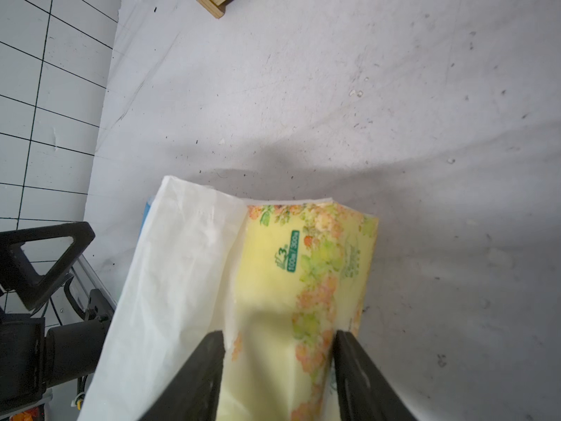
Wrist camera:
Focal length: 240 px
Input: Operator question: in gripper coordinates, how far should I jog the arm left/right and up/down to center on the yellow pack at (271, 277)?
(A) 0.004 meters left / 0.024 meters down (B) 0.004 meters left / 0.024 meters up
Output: B
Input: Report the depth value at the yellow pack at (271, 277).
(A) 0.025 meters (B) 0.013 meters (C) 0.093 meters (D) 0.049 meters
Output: C
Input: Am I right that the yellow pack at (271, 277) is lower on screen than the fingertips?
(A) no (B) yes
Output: A
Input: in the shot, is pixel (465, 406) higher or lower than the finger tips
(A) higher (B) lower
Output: B
